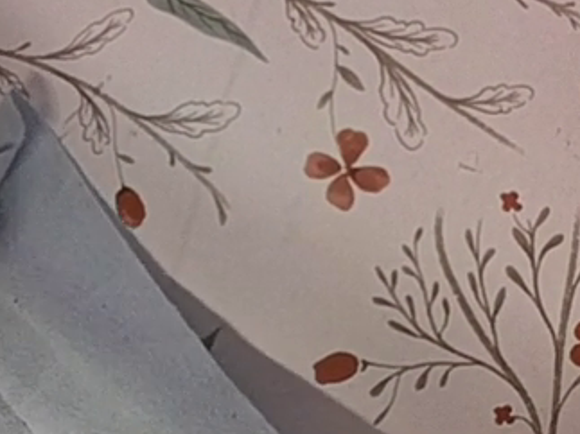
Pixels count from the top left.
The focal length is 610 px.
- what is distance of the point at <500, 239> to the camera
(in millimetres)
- Close to 106 millimetres.
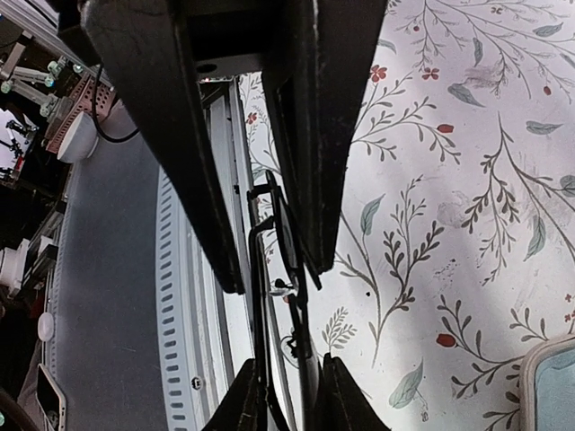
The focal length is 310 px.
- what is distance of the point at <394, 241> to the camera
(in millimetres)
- Close to 176 millimetres.
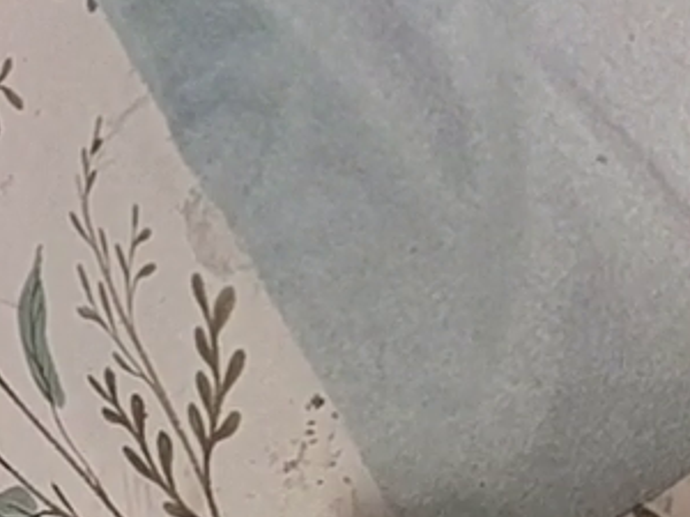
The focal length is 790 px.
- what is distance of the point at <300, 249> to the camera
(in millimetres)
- Close to 104 millimetres.
